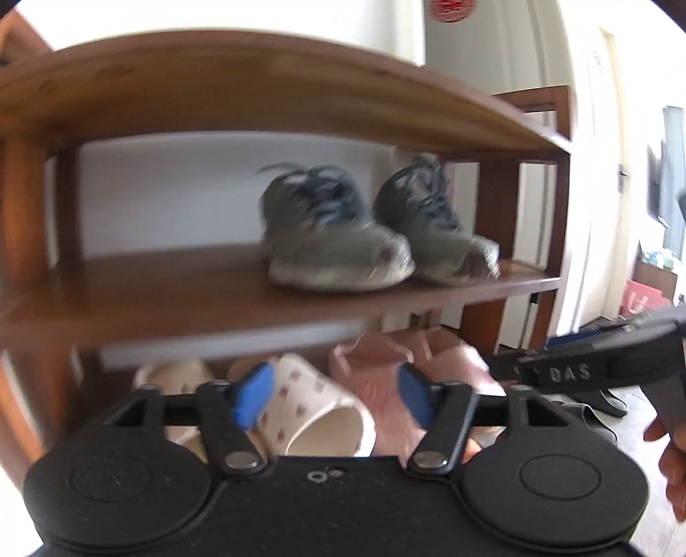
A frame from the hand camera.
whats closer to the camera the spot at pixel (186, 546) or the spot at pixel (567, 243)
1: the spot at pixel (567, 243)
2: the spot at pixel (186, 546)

2

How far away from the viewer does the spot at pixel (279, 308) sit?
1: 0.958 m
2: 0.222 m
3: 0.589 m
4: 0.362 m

2

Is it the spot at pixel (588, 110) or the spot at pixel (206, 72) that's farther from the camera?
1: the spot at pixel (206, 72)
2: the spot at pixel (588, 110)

2

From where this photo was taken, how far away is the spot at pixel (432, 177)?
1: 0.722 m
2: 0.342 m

2

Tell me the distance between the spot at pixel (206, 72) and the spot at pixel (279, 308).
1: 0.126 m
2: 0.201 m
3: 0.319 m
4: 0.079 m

2

